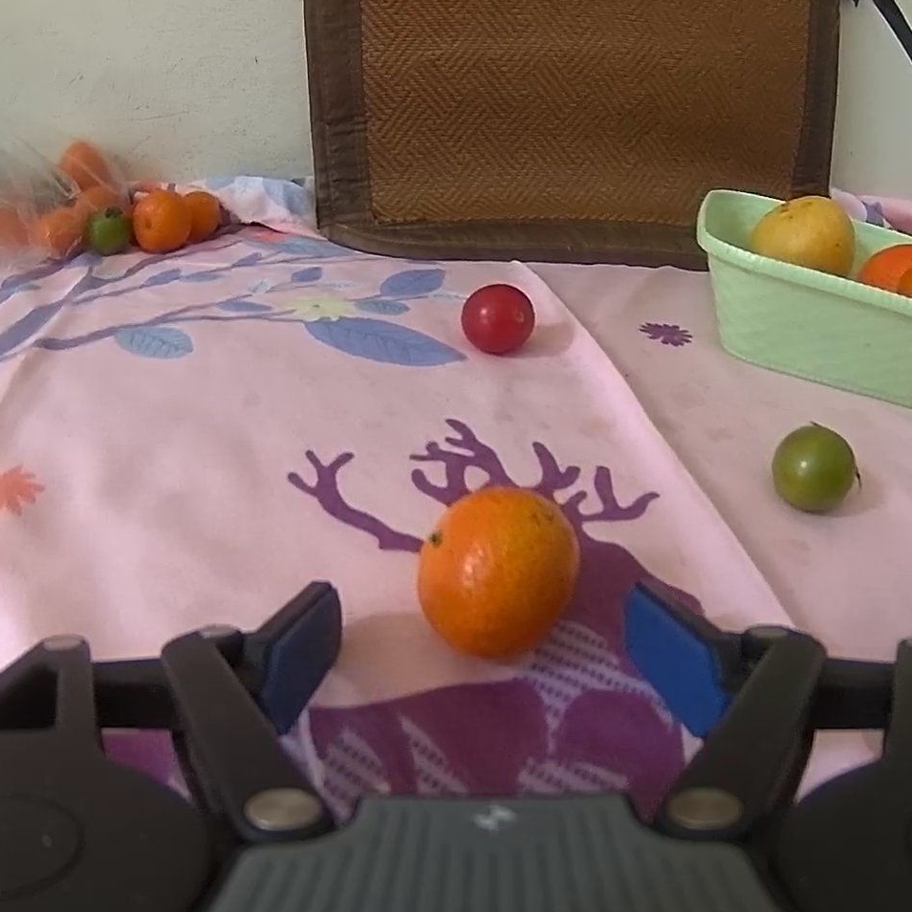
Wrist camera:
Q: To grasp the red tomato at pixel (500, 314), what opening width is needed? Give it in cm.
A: It measures about 2.9 centimetres.
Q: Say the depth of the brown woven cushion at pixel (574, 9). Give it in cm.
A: About 41.4 centimetres.
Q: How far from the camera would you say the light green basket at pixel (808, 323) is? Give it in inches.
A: Roughly 11.3 inches from the viewpoint.
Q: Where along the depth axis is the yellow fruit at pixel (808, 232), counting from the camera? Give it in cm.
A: Roughly 35.5 centimetres from the viewpoint.
